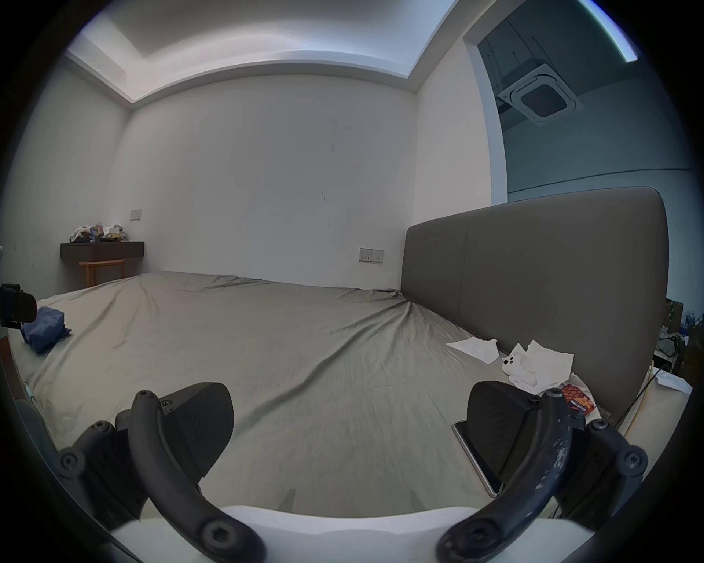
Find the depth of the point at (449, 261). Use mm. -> About 897mm.
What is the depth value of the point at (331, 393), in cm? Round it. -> Roughly 35cm from the viewpoint.
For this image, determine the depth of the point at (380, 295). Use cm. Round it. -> Its depth is about 135cm.
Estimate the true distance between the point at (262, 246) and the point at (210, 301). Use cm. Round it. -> Just about 72cm.
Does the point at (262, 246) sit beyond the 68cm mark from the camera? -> yep
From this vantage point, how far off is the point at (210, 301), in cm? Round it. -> 76cm.
